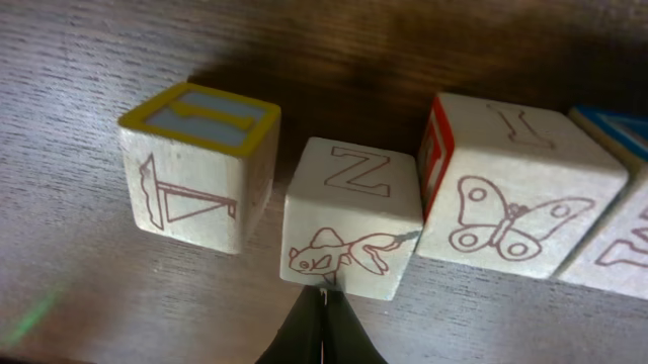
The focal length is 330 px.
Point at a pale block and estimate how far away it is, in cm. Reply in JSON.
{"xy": [351, 217], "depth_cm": 7.1}
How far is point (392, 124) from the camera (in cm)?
9.0
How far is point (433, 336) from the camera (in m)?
0.138
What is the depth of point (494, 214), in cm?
6.5
